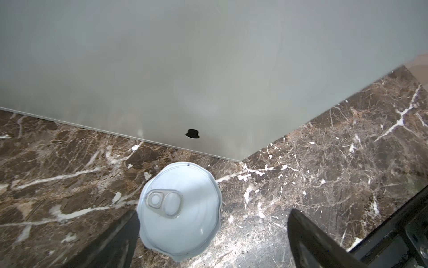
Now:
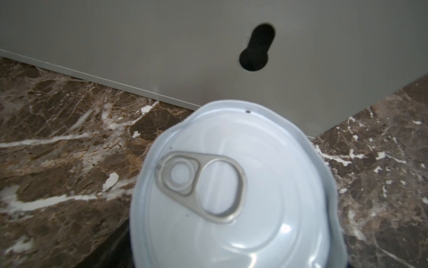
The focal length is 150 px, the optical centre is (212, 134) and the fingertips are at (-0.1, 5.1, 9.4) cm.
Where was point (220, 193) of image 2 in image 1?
[172, 206]
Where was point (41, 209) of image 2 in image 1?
[77, 217]
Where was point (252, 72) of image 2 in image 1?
[194, 138]
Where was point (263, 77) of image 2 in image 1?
[200, 140]
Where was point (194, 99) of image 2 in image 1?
[166, 142]
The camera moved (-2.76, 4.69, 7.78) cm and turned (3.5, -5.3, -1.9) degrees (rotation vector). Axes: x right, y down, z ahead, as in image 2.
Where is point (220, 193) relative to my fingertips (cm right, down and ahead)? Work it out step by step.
Same point in image 1: (172, 206)
Lens distortion: small
Without the rotation = (172, 206) rotated by (-3.5, 5.3, 1.9) degrees = (183, 215)
Parallax in x = 183 − 220 = -37 px
Pixels from centre = 183 − 212 = -29 px
Depth = (focal length × move right − pixels from centre × move ahead) ÷ parallax = (150 × (-2.76) − (-29) × 7.78) ÷ (-37) = (-414 − (-225.62)) ÷ (-37) = -188.38 ÷ (-37) = 5.1 cm
Right of the camera = (x − centre x) × depth ÷ focal length = (220 − 212) × 5.1 ÷ 150 = 0.3 cm
Down from the camera = (y − centre y) × depth ÷ focal length = (193 − 134) × 5.1 ÷ 150 = 2.0 cm
Offset = (right, down, depth) − fingertips = (0.3, 2.0, 5.1) − (-0.1, 5.1, 9.4) = (0.4, -3.1, -4.3) cm
Would closing now pinch that exact spot? no
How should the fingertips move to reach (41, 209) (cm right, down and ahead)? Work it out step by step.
Same point in image 1: (77, 217)
Lens distortion: small
Without the rotation = (77, 217) rotated by (-3.5, 5.3, 1.9) degrees = (94, 218)
Parallax in x = 94 − 41 = 53 px
Pixels from centre = 94 − 212 = -118 px
Depth = (focal length × move right − pixels from centre × move ahead) ÷ parallax = (150 × (-2.76) − (-118) × 7.78) ÷ 53 = (-414 − (-918.04)) ÷ 53 = 504.04 ÷ 53 = 9.5 cm
Right of the camera ≈ -10.9 cm
Down from the camera ≈ 4.5 cm
Offset = (right, down, depth) − fingertips = (-10.9, 4.5, 9.5) − (-0.1, 5.1, 9.4) = (-10.8, -0.6, 0.1) cm
Would closing now pinch that exact spot? no
